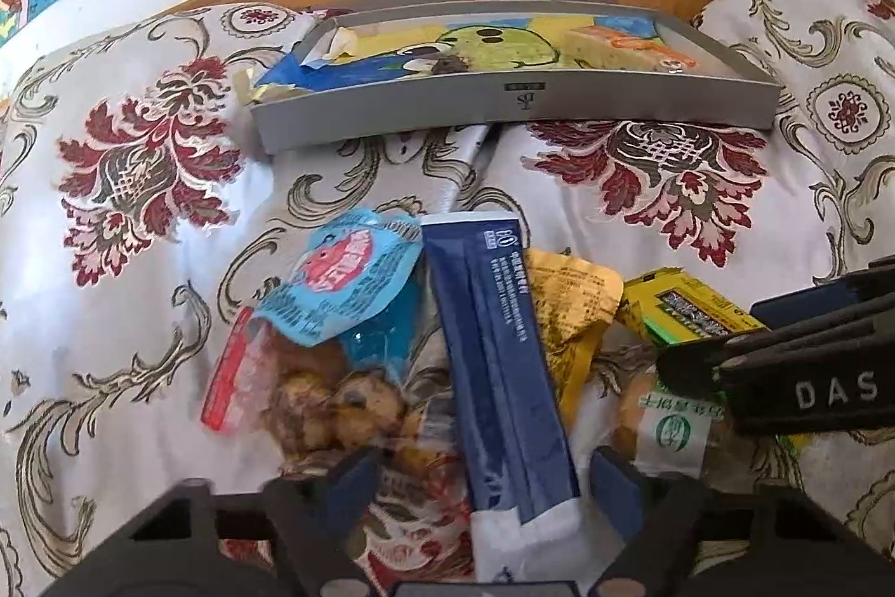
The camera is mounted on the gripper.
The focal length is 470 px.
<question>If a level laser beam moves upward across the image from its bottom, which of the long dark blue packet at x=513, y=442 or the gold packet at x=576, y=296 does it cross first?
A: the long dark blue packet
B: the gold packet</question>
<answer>A</answer>
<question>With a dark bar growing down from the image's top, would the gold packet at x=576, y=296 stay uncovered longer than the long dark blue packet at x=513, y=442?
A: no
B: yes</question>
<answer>A</answer>
